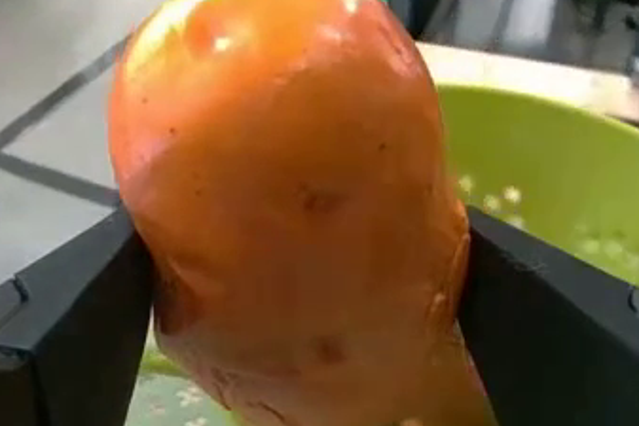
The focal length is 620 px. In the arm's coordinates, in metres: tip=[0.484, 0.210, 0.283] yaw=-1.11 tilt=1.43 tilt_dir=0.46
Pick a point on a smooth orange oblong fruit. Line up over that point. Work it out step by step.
Smooth orange oblong fruit: at (289, 197)
Spot straight below the gripper: (302, 242)
Gap right in the image ≈ -0.003 m
Gap up in the image ≈ -0.020 m (as if seen from straight overhead; perspective puts the point's pixel above the landing spot)
Image right, in the arm's axes = (cos(yaw), sin(yaw)) = (cos(-1.11), sin(-1.11)) = (0.445, -0.896)
Image up, in the arm's axes = (-sin(yaw), cos(yaw)) = (0.896, 0.445)
Move = gap right · image right + gap up · image up = -0.003 · (0.445, -0.896) + (-0.020) · (0.896, 0.445) = (-0.019, -0.006) m
Target = tip + move = (0.484, 0.210) + (-0.019, -0.006) = (0.465, 0.204) m
Length of the move = √((-0.019)² + (-0.006)²) = 0.01992 m
Lined up to begin with (within 0.02 m)? 0.01992 < 0.02, so yes
